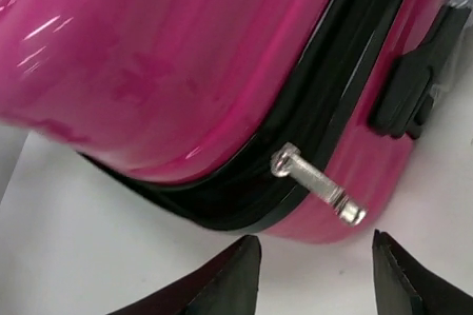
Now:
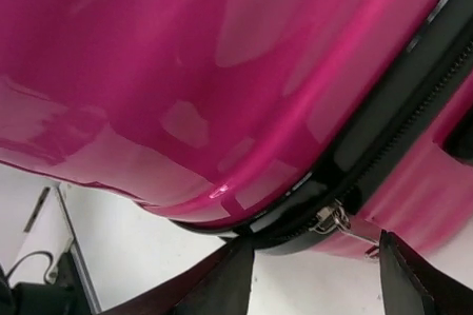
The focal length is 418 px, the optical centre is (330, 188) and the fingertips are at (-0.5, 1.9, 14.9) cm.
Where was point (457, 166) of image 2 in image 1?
[378, 140]
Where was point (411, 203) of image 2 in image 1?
[353, 172]
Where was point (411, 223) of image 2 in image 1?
[355, 189]
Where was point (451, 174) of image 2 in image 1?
[375, 146]
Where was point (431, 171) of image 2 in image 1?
[361, 145]
